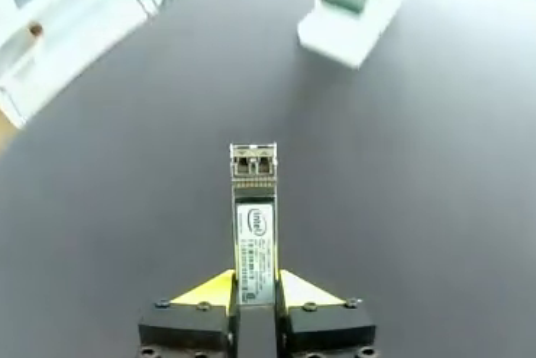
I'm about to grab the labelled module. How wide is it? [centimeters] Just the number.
1.5

